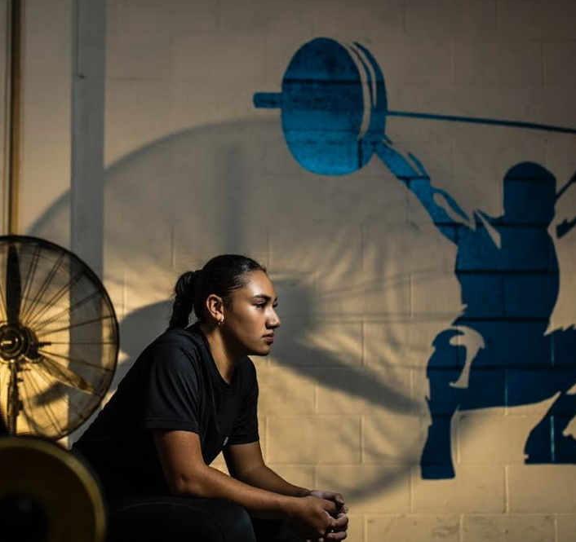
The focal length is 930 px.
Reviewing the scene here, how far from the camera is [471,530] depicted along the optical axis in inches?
146

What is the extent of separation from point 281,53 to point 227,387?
1781mm

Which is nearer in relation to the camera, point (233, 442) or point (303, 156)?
point (233, 442)

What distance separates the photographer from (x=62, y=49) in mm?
3778

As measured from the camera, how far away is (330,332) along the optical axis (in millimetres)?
3775

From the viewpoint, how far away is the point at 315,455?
372cm

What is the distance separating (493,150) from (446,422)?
1.14 metres

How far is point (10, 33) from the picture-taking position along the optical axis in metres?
3.78

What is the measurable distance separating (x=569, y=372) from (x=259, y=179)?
1.48 meters

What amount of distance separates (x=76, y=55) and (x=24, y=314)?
114cm

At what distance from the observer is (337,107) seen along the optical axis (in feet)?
12.6

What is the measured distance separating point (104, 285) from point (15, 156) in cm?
62

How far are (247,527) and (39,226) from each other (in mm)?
1936

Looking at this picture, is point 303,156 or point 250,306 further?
point 303,156

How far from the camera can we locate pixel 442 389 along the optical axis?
3758 millimetres

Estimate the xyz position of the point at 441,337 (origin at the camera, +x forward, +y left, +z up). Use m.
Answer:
(3.78, -0.62, -0.27)

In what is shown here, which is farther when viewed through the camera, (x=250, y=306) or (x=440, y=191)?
(x=440, y=191)

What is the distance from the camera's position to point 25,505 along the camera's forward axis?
159 cm

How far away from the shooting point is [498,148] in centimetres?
386

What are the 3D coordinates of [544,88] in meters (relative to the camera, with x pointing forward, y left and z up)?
(3.89, -1.07, 0.77)

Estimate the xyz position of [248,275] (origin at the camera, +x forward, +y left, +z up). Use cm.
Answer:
(264, 11, -1)
